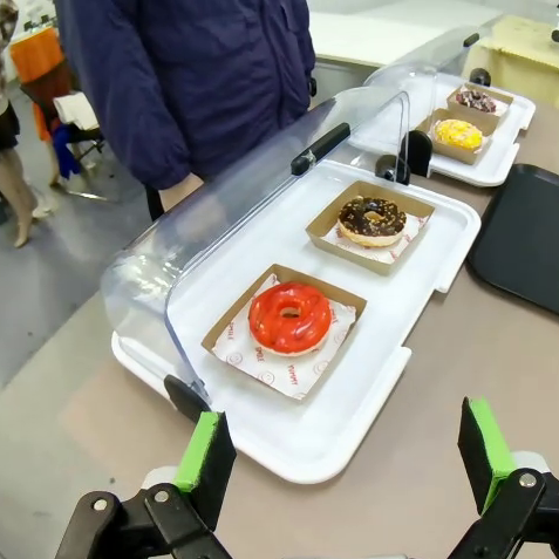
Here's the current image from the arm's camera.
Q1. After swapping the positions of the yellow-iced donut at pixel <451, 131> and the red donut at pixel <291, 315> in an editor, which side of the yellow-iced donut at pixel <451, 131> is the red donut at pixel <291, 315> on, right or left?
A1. Right

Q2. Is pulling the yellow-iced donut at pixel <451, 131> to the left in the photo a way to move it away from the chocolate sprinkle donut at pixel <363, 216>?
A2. No

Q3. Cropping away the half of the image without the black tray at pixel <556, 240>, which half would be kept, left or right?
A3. Right

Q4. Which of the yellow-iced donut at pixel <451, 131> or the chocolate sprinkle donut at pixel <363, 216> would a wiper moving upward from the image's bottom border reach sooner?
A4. The chocolate sprinkle donut

